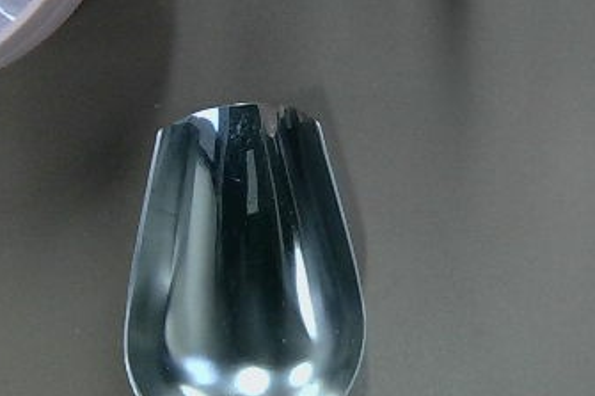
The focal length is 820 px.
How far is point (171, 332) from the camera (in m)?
0.341
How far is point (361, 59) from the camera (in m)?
0.380
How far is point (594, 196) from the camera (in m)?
0.381
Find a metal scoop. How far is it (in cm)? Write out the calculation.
Location: (245, 300)
Endpoints: (125, 349), (361, 349)
Size in pixels = 361 - 125 = 236 px
Real size ≈ 9.7 cm
Distance from the camera = focal length · real size / size in pixels = 820 · 9.7 / 236 = 33.7 cm
